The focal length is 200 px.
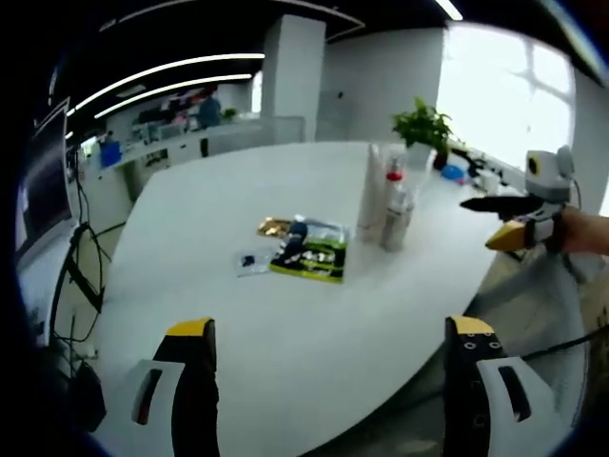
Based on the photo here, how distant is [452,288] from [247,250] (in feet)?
1.191

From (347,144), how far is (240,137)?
0.704 m

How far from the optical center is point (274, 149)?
1008 mm

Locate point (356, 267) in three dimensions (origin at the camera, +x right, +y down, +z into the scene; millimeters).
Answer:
(52, 54, 325)

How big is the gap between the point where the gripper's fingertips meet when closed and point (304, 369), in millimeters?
116

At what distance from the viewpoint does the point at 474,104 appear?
56.63 inches

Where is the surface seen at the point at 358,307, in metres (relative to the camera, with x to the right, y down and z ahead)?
(0.046, 0.099, 0.260)

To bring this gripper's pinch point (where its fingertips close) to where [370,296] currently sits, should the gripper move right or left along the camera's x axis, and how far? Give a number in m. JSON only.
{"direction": "right", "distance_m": 0.069}

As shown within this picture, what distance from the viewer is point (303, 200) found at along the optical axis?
507 millimetres

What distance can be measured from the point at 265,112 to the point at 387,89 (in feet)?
5.780

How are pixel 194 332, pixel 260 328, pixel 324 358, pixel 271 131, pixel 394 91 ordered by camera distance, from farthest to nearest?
pixel 394 91 → pixel 271 131 → pixel 260 328 → pixel 324 358 → pixel 194 332

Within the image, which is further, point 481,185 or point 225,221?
point 481,185

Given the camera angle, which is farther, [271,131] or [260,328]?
[271,131]

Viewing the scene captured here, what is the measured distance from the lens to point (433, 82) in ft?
5.501

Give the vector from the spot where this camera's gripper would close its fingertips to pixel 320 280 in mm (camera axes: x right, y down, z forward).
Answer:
(-4, 18, 172)

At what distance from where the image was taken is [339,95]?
9.034 feet

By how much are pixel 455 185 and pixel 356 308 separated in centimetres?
84.3

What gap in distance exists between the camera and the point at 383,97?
89.56 inches

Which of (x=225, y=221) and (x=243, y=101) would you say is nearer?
(x=225, y=221)

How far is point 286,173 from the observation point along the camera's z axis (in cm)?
67.3

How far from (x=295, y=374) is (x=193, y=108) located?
199.12 inches

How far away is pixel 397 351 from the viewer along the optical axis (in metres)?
0.205

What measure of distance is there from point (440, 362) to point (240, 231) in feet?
1.335

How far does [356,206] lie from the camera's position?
19.83 inches

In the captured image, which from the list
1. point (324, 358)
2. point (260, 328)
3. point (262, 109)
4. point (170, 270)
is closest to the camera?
point (324, 358)

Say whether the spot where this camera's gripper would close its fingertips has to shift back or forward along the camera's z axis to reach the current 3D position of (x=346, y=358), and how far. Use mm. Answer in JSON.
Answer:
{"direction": "forward", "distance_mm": 75}

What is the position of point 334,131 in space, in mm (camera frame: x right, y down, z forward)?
(169, -1743, 3135)
